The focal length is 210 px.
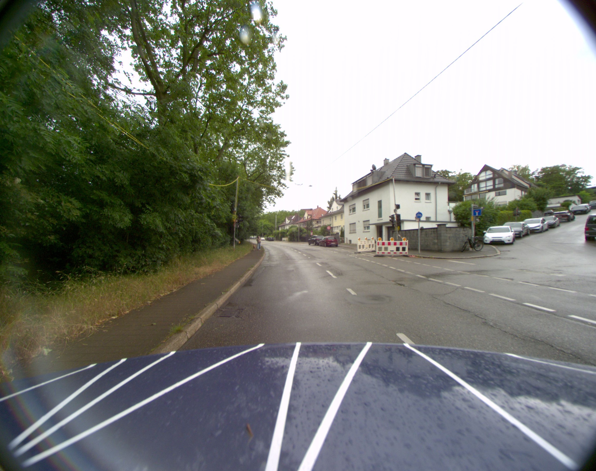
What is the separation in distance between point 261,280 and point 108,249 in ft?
15.7

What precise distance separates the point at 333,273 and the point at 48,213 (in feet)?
27.3

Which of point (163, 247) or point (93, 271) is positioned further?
point (163, 247)

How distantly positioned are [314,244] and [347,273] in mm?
24723

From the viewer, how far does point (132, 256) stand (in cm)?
650

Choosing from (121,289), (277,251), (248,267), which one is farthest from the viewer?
(277,251)

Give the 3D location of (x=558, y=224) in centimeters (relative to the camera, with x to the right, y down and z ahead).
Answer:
(3391, -172, 2734)

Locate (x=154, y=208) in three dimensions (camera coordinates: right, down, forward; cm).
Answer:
(-398, -81, 575)

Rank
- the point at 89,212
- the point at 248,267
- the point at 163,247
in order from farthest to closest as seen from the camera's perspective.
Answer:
the point at 248,267 → the point at 163,247 → the point at 89,212

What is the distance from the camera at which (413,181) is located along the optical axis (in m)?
23.9

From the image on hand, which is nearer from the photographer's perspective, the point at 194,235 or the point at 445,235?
the point at 194,235

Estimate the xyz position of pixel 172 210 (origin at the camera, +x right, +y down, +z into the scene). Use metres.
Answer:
(-4.09, -0.87, 6.75)

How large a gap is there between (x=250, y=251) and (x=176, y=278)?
14.6 meters

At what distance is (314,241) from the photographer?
33948mm

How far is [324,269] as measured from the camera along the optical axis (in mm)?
10141

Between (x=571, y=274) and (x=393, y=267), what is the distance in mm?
5767

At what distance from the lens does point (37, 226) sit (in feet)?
12.7

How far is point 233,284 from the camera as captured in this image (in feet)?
23.0

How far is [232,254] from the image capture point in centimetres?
1410

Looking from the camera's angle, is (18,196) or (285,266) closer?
(18,196)

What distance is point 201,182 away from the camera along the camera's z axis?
591 cm

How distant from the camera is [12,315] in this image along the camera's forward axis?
3639mm

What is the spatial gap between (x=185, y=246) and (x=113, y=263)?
14.7 feet
